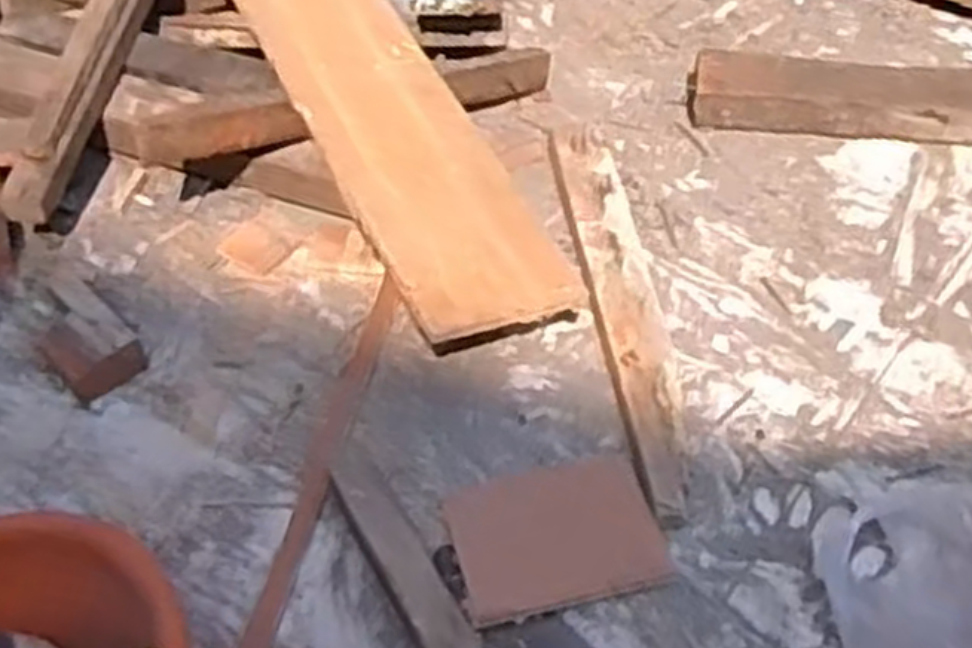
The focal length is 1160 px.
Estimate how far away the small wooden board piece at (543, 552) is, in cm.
92.4
